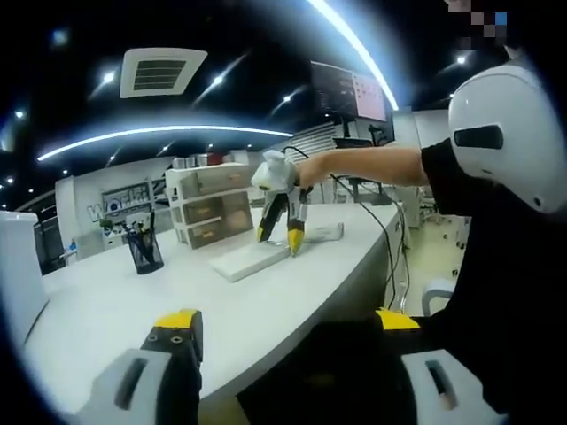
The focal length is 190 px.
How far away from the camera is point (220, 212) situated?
0.527 meters

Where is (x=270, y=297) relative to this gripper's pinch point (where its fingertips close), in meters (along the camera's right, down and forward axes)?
(-0.018, 0.043, 0.099)

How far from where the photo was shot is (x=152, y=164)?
4.152 metres

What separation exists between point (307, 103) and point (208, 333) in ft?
15.265

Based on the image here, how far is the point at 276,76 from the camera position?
8.176 feet

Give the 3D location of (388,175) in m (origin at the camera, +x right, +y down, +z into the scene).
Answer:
(0.202, -0.097, 0.325)

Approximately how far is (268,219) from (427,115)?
532.8 centimetres

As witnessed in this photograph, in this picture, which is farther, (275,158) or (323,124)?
(323,124)

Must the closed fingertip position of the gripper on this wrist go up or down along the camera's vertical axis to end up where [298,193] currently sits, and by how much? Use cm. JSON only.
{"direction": "up", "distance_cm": 11.0}

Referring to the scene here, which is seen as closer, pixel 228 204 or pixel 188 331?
pixel 188 331

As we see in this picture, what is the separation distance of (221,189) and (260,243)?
0.160 meters

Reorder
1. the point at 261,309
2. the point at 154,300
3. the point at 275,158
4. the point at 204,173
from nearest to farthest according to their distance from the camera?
the point at 261,309, the point at 154,300, the point at 275,158, the point at 204,173

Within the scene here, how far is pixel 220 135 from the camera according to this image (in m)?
4.631

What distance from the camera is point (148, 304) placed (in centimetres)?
21.6

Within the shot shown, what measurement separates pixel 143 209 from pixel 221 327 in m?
5.292

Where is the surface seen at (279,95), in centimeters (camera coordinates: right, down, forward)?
(-15.8, -264.8, 317.3)

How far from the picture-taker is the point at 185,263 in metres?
0.389

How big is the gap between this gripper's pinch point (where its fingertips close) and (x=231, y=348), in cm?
8.3

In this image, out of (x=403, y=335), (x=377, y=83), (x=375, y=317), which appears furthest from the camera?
(x=377, y=83)

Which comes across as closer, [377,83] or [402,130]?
[377,83]

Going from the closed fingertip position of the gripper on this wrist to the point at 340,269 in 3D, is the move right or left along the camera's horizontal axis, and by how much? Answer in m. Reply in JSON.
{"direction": "right", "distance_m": 0.083}

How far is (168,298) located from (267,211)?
0.897ft

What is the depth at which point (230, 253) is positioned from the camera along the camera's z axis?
37.6cm

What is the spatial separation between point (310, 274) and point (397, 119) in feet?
17.642

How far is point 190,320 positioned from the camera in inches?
3.38

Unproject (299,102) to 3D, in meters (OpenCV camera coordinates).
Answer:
(0.291, -2.797, 3.626)

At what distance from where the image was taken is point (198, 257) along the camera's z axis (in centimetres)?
42.6
